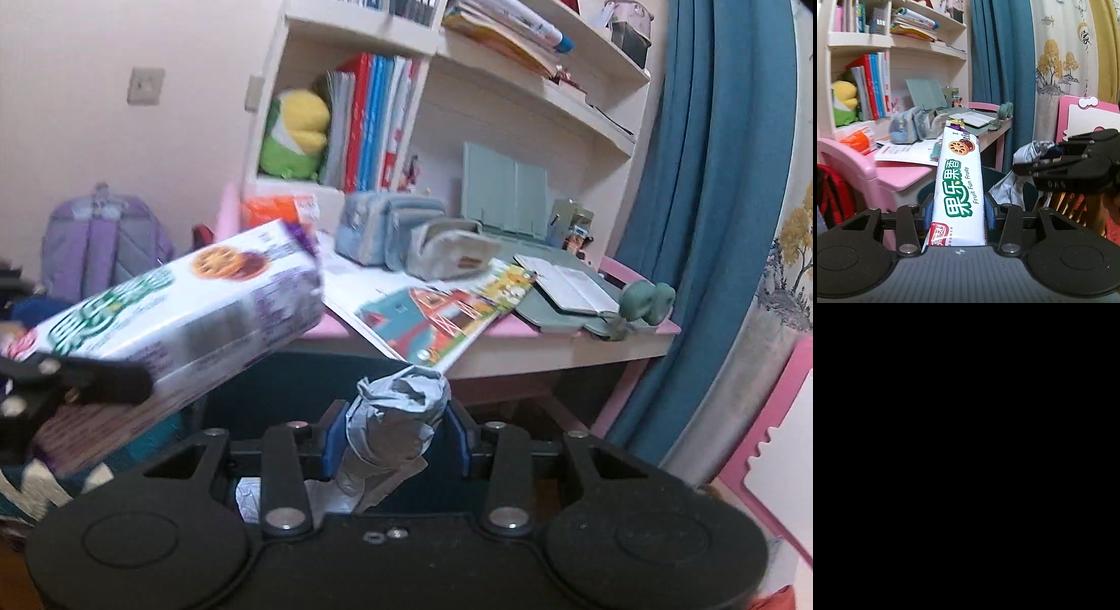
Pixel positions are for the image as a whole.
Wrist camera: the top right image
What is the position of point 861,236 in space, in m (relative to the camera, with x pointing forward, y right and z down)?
(0.058, -0.045, 0.036)

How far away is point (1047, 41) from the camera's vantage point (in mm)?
938

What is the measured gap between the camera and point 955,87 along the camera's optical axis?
4.529 ft

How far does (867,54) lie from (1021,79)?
100.0 centimetres

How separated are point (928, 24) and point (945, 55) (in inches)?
14.08

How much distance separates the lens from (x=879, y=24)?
0.546 meters

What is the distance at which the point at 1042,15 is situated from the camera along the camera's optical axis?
0.871 m

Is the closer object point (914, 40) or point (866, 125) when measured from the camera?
point (866, 125)

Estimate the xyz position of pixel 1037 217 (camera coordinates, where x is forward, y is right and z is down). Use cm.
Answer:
(8.5, 3.8, 3.5)

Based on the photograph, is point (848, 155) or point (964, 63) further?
point (964, 63)

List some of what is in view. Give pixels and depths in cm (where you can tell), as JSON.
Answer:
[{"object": "pink desk", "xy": [905, 175], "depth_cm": 41.1}, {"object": "grey wrapper", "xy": [1029, 154]}, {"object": "orange packet", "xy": [859, 141], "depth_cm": 49.2}, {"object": "long white biscuit pack", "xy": [959, 182], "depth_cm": 12.3}]

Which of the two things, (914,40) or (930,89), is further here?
(930,89)

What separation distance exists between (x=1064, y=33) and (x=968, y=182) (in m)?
1.342

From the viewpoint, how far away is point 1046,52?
0.975 meters

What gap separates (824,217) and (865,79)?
0.592m

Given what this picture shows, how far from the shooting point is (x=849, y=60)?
0.594 meters

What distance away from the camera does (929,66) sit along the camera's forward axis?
112.6 cm

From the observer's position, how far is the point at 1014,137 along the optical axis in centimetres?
136.4
